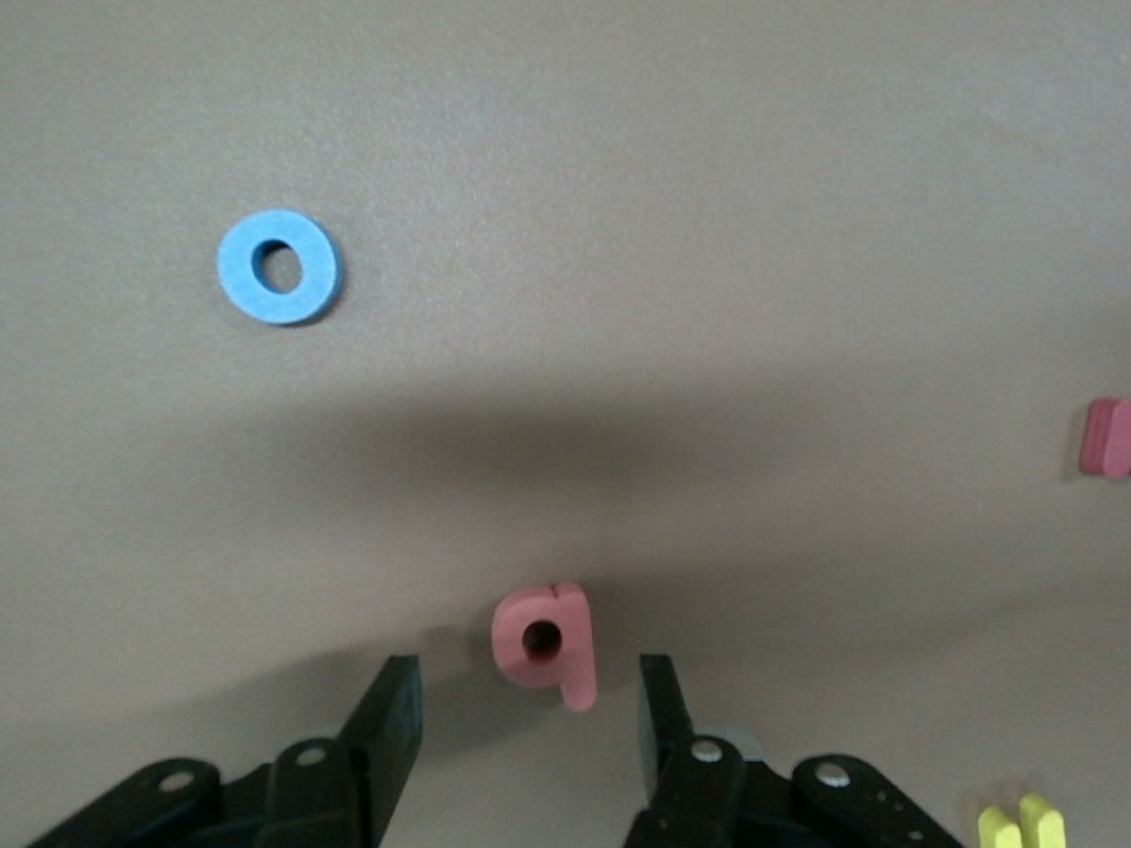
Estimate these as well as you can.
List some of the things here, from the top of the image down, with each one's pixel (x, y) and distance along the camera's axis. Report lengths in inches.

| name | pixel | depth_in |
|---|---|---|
| blue foam ring | [241, 251] | 5.9 |
| pink foam letter | [541, 636] | 7.1 |

